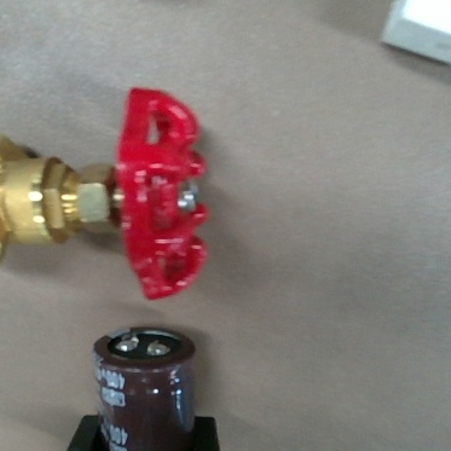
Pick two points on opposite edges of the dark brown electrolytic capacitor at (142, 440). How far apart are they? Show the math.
Physical size ≈ 2.6 cm
Edge pixels: (104, 440), (191, 440)
Size in the image = 191 - 104 = 87 px
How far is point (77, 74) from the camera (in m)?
0.14
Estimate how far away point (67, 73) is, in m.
0.14
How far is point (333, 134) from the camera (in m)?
0.14
